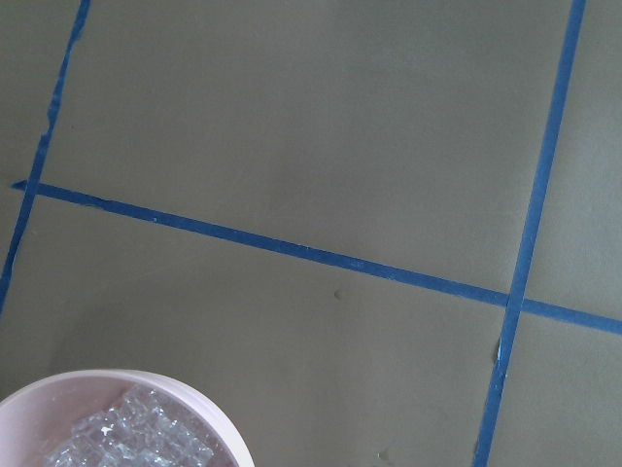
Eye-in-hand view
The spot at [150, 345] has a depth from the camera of 0.360 m.
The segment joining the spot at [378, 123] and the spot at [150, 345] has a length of 0.255 m.
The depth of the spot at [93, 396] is 0.315 m.
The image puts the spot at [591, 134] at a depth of 0.343 m.
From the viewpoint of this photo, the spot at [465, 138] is 0.351 m away.
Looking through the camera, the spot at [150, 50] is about 0.380 m away.
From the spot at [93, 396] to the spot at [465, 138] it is 0.333 m.
